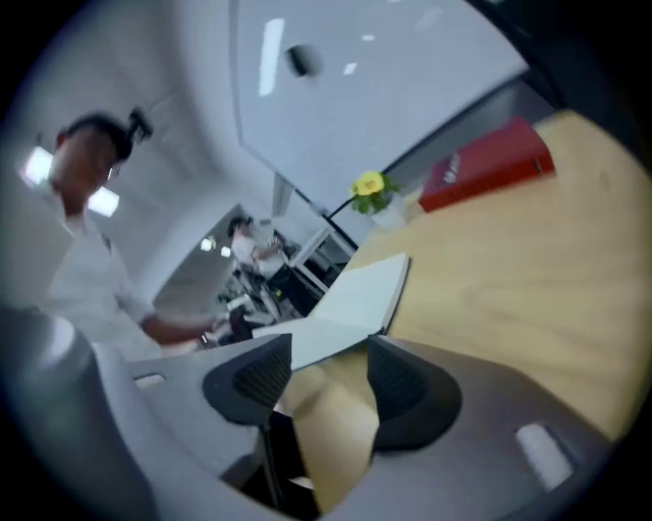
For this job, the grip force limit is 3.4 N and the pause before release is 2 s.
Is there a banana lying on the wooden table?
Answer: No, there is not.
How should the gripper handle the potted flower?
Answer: It should grasp the pot gently and keep it upright, avoiding the petals and leaves.
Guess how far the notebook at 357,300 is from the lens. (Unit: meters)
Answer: 0.285 m
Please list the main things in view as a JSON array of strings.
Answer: ["open book with blank pages", "red book or box", "yellow flower in a white pot", "wooden table", "whiteboard", "person in a white shirt", "seated person in the background", "gripper fingers"]
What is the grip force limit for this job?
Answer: The grip force limit for this job is 3.4 N.
